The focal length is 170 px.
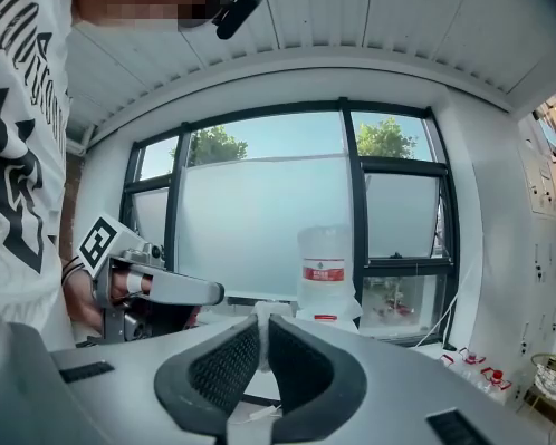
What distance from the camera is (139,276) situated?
5.59 inches

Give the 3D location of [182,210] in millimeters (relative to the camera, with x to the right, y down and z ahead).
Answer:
(-1007, -141, 1632)

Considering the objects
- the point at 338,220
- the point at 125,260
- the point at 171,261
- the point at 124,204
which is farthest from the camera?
the point at 124,204

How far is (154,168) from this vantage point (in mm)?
1834

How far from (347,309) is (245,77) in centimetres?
192.4

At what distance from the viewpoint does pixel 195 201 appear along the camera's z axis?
5.296ft

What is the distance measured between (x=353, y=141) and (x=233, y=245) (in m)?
1.39

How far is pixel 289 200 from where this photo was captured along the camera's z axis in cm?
144.4

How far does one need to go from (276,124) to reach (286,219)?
98.2cm

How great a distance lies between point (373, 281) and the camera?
1.58 meters

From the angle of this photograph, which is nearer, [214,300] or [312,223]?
[214,300]

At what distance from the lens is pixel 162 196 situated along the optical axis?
5.563ft

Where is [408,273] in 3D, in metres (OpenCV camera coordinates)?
(1.033, 0.387, 1.135)

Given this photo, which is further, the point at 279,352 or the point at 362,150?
the point at 362,150

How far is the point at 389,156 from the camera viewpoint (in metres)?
1.42

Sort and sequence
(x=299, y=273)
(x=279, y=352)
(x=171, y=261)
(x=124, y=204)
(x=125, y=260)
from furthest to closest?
1. (x=124, y=204)
2. (x=171, y=261)
3. (x=299, y=273)
4. (x=125, y=260)
5. (x=279, y=352)

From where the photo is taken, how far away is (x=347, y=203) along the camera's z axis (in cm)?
136.3

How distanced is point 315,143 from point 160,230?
1864 mm

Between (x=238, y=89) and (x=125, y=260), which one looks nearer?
(x=125, y=260)

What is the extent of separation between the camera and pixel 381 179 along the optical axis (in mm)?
1349

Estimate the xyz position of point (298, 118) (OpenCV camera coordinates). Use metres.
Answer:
(0.217, -1.039, 1.564)

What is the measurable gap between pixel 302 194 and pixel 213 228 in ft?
2.85

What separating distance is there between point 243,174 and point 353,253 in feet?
3.84
